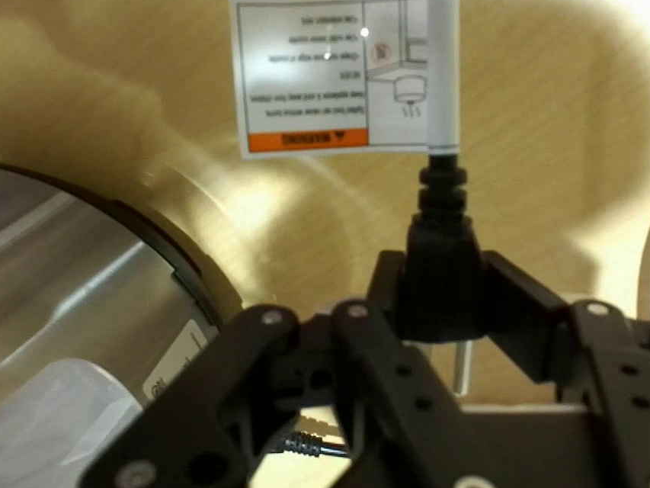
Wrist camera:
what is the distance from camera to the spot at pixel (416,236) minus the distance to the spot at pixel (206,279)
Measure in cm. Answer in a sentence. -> Depth difference is -15.9 centimetres.
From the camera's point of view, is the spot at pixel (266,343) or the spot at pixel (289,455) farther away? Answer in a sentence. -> The spot at pixel (289,455) is farther.
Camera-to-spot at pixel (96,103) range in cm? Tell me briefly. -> 31.0 centimetres or so.
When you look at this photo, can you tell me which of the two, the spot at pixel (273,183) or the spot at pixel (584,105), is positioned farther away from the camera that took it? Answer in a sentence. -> The spot at pixel (273,183) sits farther back.
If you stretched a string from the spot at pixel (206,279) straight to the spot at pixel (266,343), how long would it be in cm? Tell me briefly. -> Estimated: 21.3 centimetres.
